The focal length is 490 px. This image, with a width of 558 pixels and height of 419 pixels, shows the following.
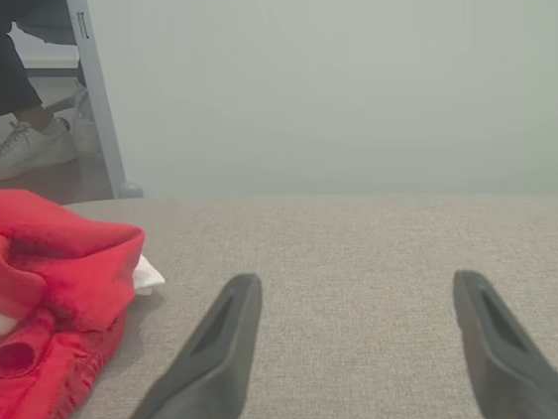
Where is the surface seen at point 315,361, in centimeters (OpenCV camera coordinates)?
(2.1, 9.0, 28.3)

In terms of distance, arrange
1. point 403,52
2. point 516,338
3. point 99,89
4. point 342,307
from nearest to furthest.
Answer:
point 516,338 → point 342,307 → point 403,52 → point 99,89

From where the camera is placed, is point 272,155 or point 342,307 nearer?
point 342,307

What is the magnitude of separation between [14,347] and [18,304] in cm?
2.3

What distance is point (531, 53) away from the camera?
703mm

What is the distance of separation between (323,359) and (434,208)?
238mm

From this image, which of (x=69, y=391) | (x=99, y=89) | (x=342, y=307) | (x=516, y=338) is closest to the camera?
(x=516, y=338)

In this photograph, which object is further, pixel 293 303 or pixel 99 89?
pixel 99 89

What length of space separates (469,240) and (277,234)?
16.5cm

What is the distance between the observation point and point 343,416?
246mm

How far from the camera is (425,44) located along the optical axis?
2.370ft

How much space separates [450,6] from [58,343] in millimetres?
664

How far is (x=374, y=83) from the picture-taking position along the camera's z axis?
761mm

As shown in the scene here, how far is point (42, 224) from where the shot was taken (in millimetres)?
278

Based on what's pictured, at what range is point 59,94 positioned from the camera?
1756 mm

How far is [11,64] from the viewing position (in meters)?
1.573

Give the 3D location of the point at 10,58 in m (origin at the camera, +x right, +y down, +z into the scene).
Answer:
(-0.756, -0.427, 1.562)

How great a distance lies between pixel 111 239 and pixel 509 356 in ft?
0.895

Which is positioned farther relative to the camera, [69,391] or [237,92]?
[237,92]

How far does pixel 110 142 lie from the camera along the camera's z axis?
86.3 cm

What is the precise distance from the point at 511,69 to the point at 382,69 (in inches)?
7.85

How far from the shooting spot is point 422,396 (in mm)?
250

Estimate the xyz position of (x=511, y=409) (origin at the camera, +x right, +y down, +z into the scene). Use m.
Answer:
(0.035, 0.031, 0.068)
